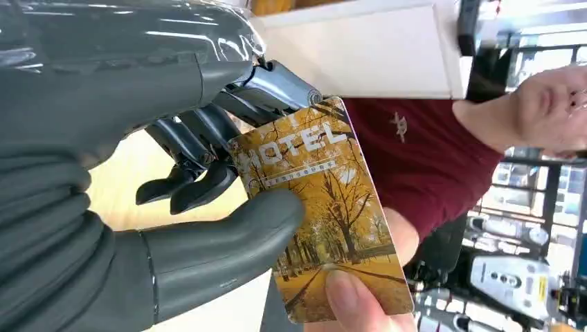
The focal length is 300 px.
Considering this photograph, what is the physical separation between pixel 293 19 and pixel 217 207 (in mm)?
235

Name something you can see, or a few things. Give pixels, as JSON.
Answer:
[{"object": "white panel", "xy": [367, 56]}, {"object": "yellow card", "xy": [325, 208]}, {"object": "maroon shirt", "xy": [423, 167]}]

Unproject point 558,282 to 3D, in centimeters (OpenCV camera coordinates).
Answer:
(120.8, 53.2, 135.9)

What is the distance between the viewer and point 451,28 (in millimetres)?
229

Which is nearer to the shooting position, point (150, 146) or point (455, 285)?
point (150, 146)

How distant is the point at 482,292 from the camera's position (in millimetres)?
1455

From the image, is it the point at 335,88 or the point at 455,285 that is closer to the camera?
the point at 335,88

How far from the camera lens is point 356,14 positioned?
0.251m

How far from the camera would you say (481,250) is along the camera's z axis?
1523mm

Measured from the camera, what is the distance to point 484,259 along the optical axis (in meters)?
1.476

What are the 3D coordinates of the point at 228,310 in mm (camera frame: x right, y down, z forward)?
(-98, 203, 418)

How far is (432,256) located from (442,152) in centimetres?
31.6

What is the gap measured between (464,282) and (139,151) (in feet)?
5.664

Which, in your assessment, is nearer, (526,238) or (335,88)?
(335,88)

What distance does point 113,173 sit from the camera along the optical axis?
261 millimetres

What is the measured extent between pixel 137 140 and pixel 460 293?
1.785m

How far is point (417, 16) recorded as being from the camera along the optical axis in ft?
0.757

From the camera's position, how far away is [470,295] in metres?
1.533
